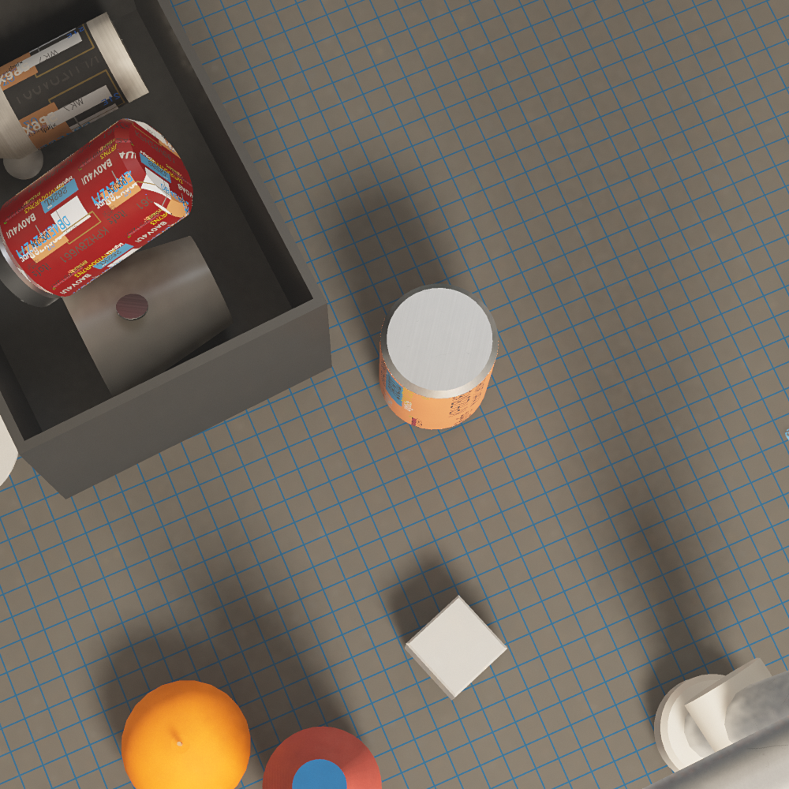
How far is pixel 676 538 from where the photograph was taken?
1.24 meters

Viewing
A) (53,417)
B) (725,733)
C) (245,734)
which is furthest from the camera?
(53,417)

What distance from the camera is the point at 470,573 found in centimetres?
122.9

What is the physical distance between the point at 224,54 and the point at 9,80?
16.8 cm

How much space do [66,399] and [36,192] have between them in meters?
0.18

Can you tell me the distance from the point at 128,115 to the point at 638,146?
35.8 centimetres

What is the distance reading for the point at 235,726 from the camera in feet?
3.77

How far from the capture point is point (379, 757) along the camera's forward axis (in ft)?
3.95

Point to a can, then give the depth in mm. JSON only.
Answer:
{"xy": [436, 355], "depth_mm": 1147}

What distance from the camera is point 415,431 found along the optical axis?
124.9cm

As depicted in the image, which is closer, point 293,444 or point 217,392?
point 217,392

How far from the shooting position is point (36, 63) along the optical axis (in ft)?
3.96

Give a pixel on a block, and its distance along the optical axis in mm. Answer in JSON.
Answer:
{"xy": [455, 647], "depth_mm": 1173}

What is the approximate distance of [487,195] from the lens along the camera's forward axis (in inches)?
50.57

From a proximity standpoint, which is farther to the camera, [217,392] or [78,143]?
[78,143]

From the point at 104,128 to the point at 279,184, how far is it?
12.9cm

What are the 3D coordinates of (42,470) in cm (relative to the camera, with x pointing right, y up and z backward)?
(-21.6, -4.7, -113.0)

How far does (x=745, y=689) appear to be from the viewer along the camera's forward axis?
1039 millimetres

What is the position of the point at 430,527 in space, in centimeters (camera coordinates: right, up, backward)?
(2.4, -8.9, -123.5)
